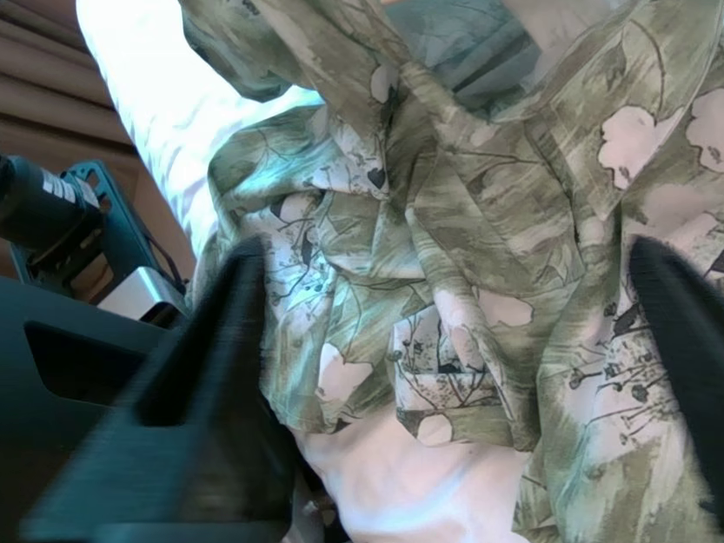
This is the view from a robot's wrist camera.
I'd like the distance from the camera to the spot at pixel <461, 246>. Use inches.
13.0 in
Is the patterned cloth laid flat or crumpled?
Crumpled
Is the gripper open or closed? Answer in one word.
Open
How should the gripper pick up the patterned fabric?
Pinch a raised fold gently and lift slowly so the cloth doesn't snag or pull.
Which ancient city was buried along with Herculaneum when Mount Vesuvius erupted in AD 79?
Pompeii was buried by the eruption along with Herculaneum.
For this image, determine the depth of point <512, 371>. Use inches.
11.8 in
